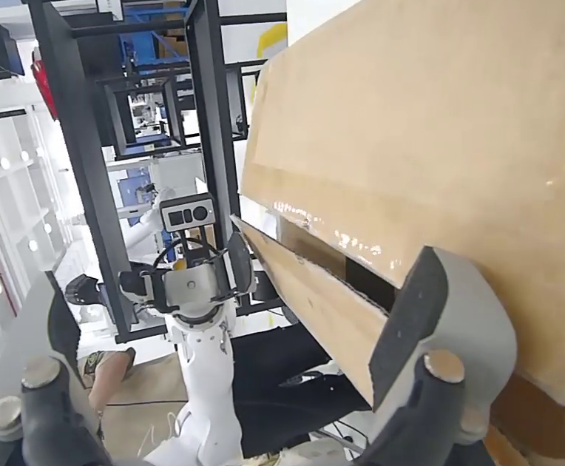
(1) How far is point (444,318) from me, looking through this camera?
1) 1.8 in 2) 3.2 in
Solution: 2)
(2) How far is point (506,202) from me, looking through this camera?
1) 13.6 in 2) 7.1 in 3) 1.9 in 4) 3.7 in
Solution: 4)
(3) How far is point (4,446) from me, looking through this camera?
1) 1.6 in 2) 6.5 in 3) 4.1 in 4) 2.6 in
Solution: 4)
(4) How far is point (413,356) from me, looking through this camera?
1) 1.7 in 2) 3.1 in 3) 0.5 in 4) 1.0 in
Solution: 2)
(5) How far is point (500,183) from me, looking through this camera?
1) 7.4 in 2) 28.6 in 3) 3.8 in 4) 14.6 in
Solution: 3)
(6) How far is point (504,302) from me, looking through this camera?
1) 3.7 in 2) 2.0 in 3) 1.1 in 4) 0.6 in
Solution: 1)
